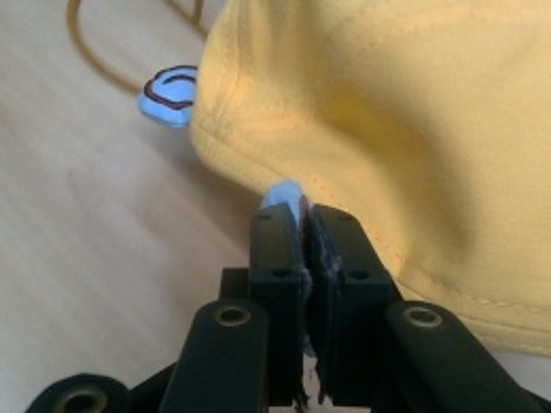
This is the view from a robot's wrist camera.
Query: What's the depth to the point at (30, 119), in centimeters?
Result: Approximately 23.4 cm.
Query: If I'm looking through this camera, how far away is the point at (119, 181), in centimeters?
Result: Somewhere near 22.6 cm.
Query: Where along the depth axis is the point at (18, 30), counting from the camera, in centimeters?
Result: About 26.8 cm from the camera.
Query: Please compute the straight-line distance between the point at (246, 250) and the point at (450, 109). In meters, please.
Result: About 0.116 m.
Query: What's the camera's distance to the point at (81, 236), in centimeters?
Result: About 20.4 cm.
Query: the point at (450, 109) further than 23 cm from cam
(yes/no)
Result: no
